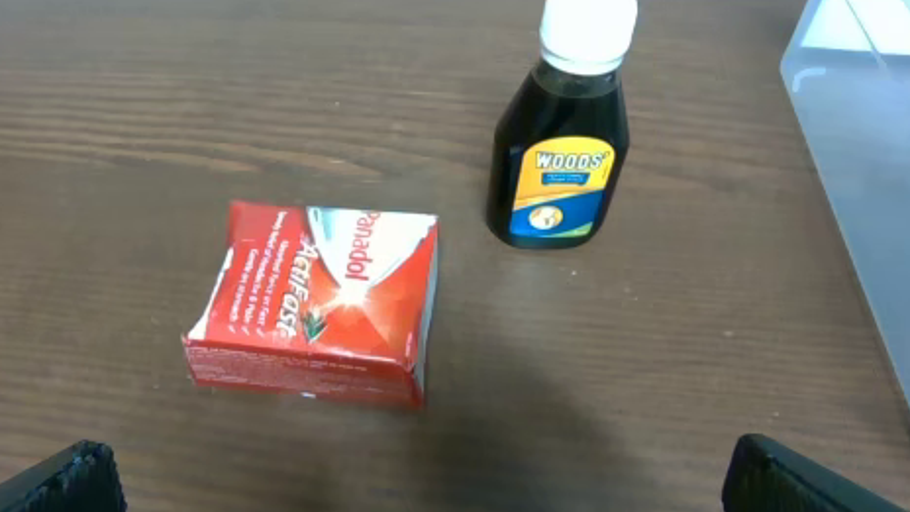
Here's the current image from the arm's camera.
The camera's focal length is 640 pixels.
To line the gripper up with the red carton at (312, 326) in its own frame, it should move 3.2cm left and 4.9cm down.
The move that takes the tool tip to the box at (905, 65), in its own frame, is 19.6cm right, 2.7cm up and 18.4cm forward.
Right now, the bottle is 16.8cm from the gripper tips.
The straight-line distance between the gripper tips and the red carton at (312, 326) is 12.8cm.
